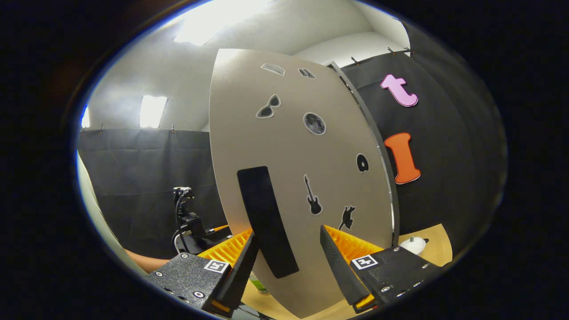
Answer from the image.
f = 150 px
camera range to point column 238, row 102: 0.165 metres
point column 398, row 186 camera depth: 0.489 metres
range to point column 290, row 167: 0.181 metres
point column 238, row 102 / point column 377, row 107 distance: 0.658 metres
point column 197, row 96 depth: 1.661 metres
